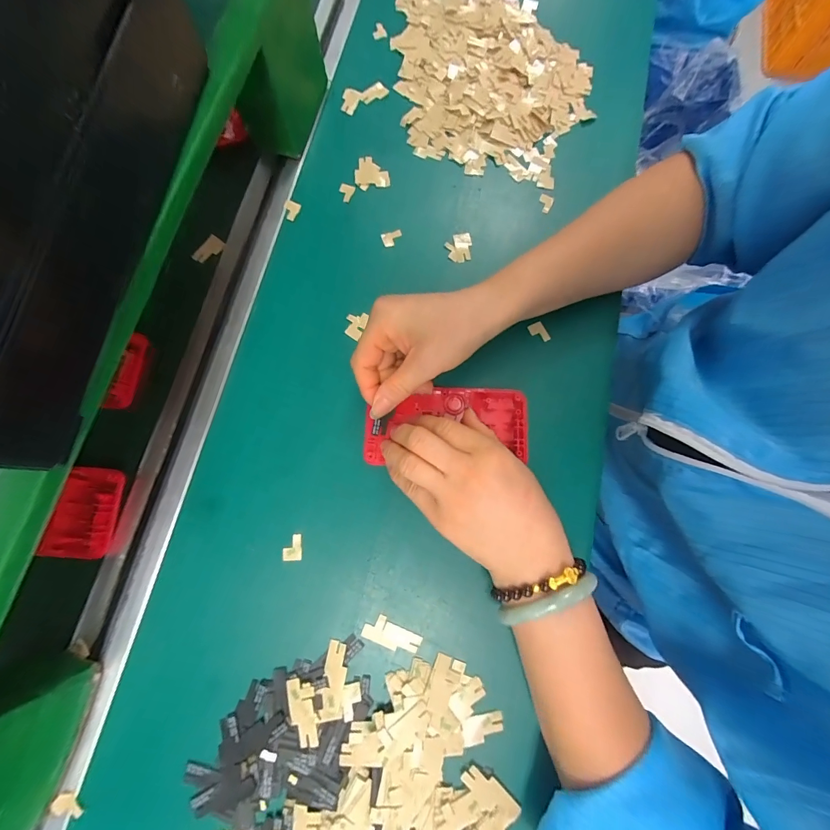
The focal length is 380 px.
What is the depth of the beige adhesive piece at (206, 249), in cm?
32.9
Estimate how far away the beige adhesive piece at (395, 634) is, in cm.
26.3
